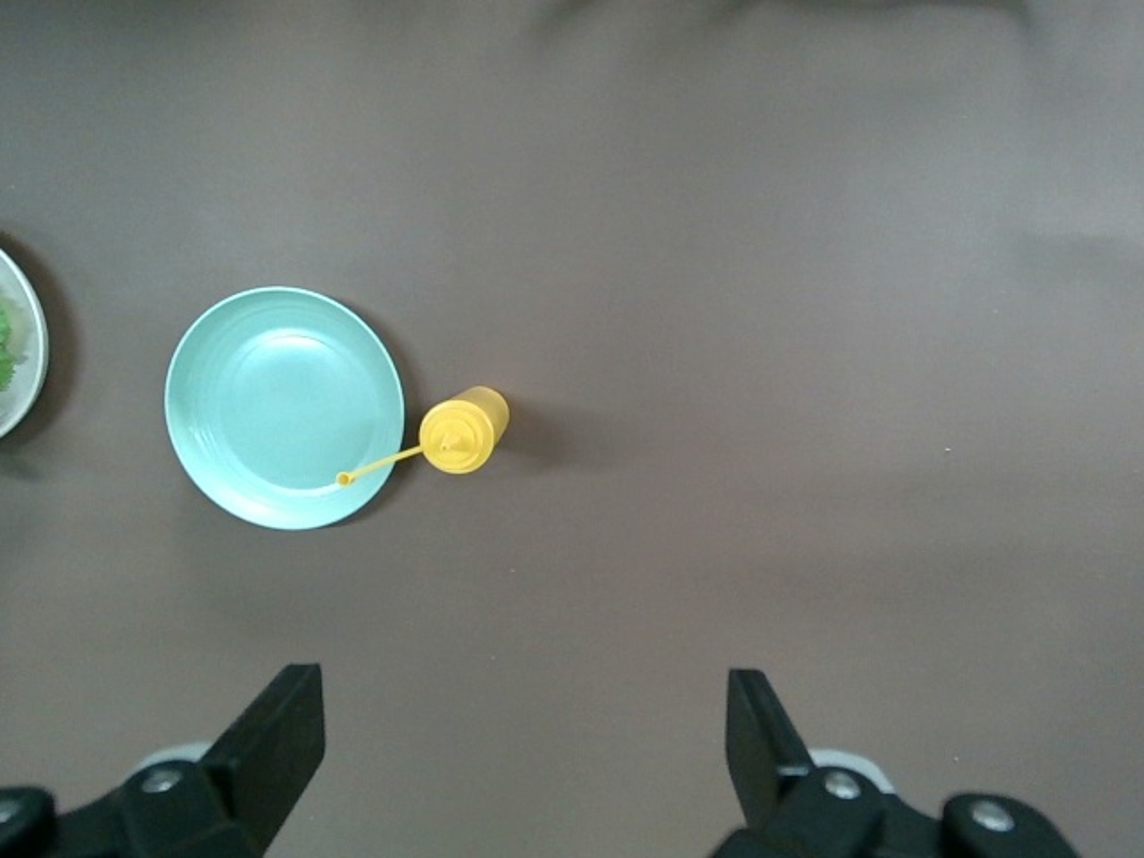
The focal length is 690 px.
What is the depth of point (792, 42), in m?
0.536
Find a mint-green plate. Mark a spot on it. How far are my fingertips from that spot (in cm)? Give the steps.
Where the fingertips would meet: pixel (530, 684), depth: about 16.4 cm
Mint-green plate: pixel (283, 385), depth: about 57.8 cm
Ahead = object depth - fingertip depth = 57.8 - 16.4 = 41.4 cm
Right of the fingertips: about -23.5 cm
Down from the fingertips: about -9.9 cm
Total distance = sqrt(ahead^2 + right^2 + down^2) = sqrt(41.4^2 + (-23.5)^2 + (-9.9)^2) = 48.6 cm
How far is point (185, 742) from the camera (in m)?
0.633
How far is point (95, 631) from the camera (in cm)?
62.0
